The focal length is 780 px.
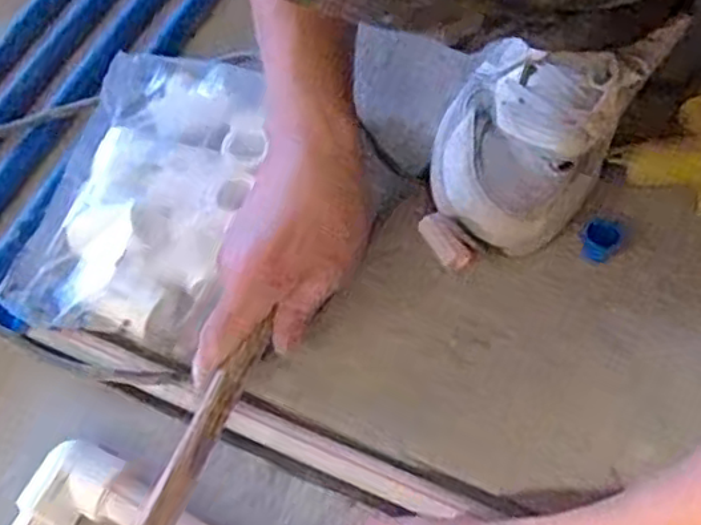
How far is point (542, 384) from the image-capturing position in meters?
0.495

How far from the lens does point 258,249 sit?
42.3 centimetres

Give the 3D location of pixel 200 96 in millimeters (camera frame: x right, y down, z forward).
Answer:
(-108, -119, 555)

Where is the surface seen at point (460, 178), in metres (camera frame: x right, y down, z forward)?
(0.073, -0.056, 0.518)

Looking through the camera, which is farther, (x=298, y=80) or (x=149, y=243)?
(x=149, y=243)

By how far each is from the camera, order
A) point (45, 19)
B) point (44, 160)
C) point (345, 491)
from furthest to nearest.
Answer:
1. point (45, 19)
2. point (44, 160)
3. point (345, 491)

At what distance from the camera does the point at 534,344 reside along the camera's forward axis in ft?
1.670

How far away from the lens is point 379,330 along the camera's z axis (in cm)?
50.7

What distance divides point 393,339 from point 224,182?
0.499ft

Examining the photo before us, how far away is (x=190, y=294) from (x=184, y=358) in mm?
42

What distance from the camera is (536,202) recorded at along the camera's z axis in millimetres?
504

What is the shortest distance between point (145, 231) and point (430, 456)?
0.755 ft

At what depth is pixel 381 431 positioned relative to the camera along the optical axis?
492mm

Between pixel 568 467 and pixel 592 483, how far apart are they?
16 mm

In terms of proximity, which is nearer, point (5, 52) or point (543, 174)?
point (543, 174)

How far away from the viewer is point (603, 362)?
0.504 metres

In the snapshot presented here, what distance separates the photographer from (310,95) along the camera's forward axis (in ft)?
1.378

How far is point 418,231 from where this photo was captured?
1.754ft

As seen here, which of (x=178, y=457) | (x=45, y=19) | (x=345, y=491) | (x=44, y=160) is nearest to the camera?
(x=178, y=457)

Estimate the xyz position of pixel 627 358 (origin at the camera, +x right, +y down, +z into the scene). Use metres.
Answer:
(0.178, 0.062, 0.506)

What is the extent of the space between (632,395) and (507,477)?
0.097 m

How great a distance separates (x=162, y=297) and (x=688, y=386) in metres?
0.340

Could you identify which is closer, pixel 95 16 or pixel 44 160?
pixel 44 160
